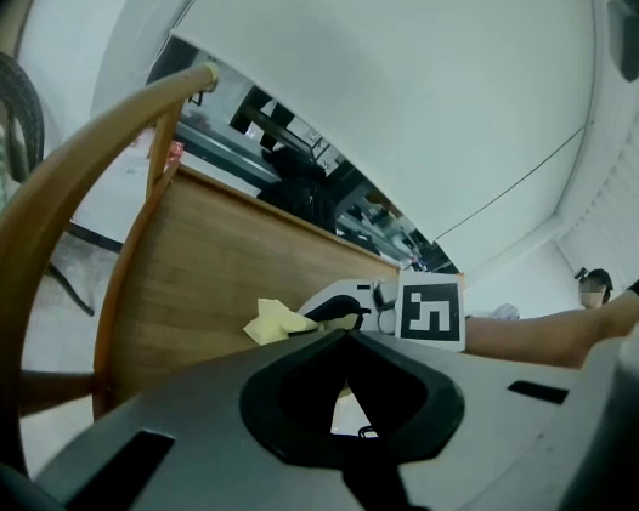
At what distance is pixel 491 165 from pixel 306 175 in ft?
3.437

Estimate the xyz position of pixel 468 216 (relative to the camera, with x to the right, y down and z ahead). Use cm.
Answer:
(107.9, -27.5, 107.0)

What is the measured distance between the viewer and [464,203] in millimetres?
940

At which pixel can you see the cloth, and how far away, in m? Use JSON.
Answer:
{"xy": [273, 321], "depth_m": 0.201}

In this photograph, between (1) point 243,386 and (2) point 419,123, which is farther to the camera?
(2) point 419,123

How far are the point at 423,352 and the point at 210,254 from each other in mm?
232

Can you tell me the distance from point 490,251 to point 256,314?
2.707 metres

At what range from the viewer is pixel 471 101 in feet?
1.417

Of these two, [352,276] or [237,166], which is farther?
[237,166]

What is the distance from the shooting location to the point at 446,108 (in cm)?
47.1

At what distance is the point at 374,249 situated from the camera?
1149mm

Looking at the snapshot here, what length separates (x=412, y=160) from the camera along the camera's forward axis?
663mm

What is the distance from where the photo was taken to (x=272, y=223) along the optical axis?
0.308m

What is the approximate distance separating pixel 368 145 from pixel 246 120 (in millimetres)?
1112

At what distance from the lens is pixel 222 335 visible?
180 mm

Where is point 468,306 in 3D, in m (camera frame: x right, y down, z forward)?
(2.265, 0.834, 2.273)

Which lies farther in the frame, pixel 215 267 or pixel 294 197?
pixel 294 197

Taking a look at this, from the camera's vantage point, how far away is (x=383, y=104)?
47.1 cm
